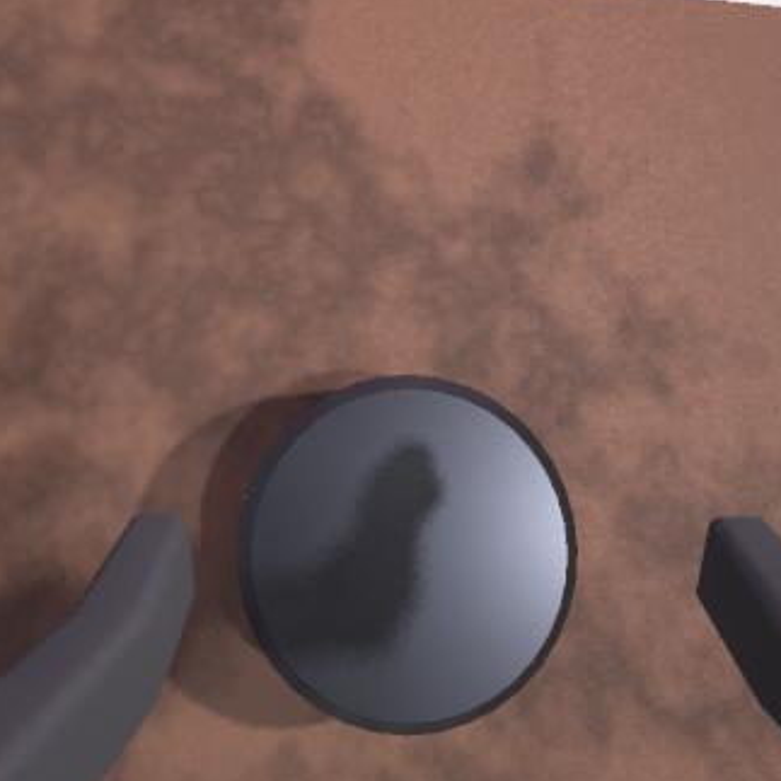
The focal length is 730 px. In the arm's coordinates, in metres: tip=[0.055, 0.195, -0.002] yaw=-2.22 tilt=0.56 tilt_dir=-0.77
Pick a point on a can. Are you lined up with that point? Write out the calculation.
Can: pixel (407, 554)
Going straight down, the gripper lands at: (394, 511)
Offset right in the picture ≈ 0.002 m
Offset up in the picture ≈ -0.010 m
Picture right, in the arm's axes = (cos(yaw), sin(yaw)) = (cos(-2.22), sin(-2.22)) = (-0.605, -0.797)
Picture up, in the arm's axes = (-sin(yaw), cos(yaw)) = (0.797, -0.605)
Move = offset right · picture right + offset up · picture up = 0.002 · (-0.605, -0.797) + (-0.010) · (0.797, -0.605) = (-0.009, 0.004) m
Target = tip + move = (0.055, 0.195) + (-0.009, 0.004) = (0.046, 0.199) m
Length of the move = √((-0.009)² + 0.004²) = 0.010 m
Lined up (within 0.02 m)? 0.010 < 0.02, so yes
